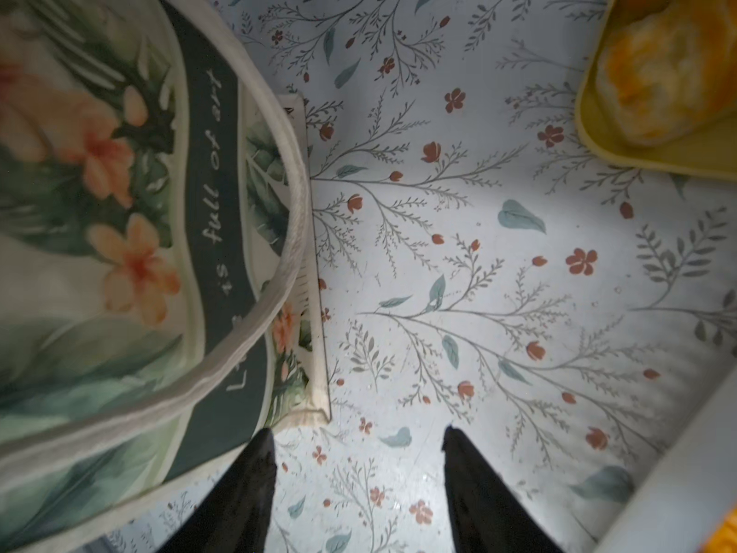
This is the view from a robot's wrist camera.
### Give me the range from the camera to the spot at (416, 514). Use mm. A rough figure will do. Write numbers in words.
two hundred thirty-six millimetres

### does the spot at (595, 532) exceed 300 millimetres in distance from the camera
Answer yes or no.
no

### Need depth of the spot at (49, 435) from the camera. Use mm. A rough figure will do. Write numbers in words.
eighty-one millimetres

